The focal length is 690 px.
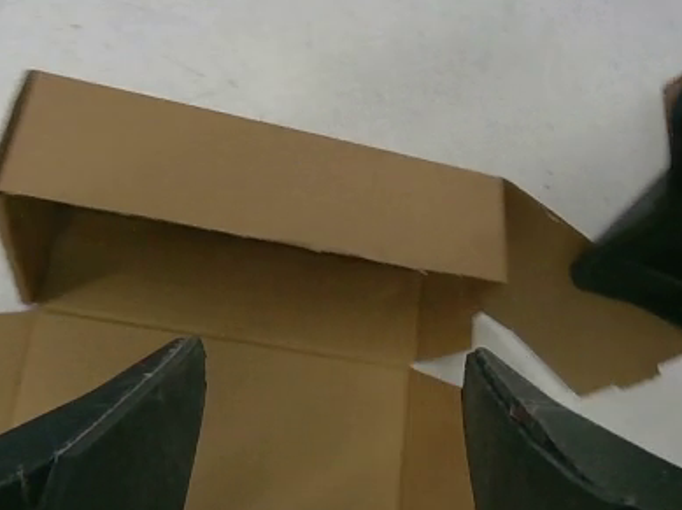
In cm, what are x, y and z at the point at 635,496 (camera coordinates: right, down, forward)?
(3.0, 2.5, 6.9)

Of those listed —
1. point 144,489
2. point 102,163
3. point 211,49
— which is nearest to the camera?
point 144,489

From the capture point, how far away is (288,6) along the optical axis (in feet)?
1.262

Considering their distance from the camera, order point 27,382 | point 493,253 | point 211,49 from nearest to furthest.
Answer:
point 493,253, point 27,382, point 211,49

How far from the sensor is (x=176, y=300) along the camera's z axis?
0.313 metres

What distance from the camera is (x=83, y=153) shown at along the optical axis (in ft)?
0.714

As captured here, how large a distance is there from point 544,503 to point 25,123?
0.635 feet

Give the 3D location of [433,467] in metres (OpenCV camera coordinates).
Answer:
(0.043, 0.098, 0.313)

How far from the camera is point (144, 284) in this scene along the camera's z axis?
0.312 meters

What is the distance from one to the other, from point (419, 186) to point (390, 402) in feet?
0.388

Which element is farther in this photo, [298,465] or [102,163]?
[298,465]

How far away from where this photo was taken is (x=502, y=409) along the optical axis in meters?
0.107

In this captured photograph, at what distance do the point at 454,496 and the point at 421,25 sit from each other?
0.262 meters

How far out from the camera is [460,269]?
24.7 centimetres

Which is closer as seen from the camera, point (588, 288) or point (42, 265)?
point (588, 288)

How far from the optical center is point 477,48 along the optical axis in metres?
0.411

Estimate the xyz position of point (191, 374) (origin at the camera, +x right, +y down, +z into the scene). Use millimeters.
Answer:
(-30, 24, 141)

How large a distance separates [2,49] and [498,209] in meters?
0.245

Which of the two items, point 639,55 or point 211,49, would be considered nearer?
point 211,49

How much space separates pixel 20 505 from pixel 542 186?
358 mm

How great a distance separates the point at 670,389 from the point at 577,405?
2.39 inches

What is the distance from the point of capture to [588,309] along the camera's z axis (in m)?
0.291

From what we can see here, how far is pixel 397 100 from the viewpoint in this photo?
383mm
